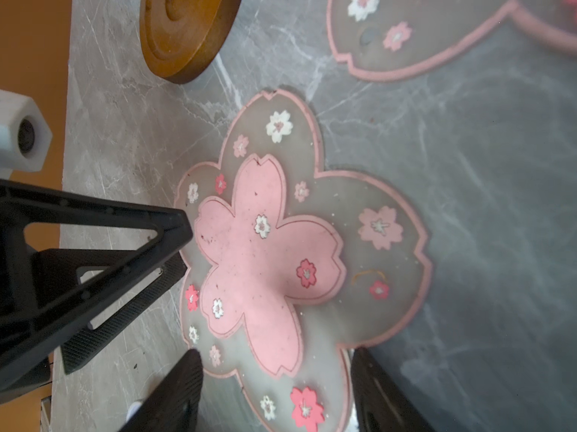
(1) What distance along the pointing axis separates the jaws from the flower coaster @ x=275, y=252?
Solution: 40 mm
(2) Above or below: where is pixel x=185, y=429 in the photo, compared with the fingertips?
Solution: below
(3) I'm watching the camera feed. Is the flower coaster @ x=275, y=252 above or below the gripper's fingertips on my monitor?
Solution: above
